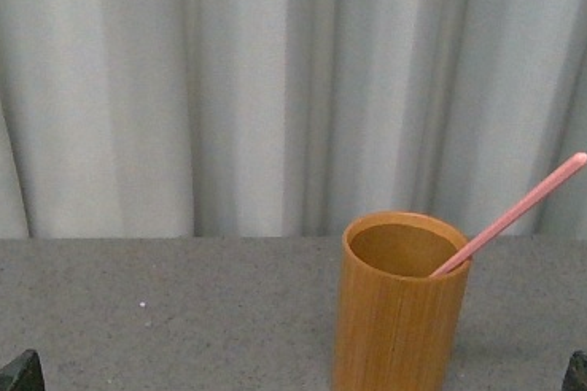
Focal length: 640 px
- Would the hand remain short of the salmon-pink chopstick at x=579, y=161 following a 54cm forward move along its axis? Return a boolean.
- false
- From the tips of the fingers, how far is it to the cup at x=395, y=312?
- 30.0cm
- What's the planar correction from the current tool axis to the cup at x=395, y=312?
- right 8.6cm, down 16.9cm
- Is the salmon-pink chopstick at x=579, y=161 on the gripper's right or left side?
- right
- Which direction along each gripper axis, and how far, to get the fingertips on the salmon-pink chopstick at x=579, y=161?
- right 16.8cm, down 6.5cm, forward 22.4cm
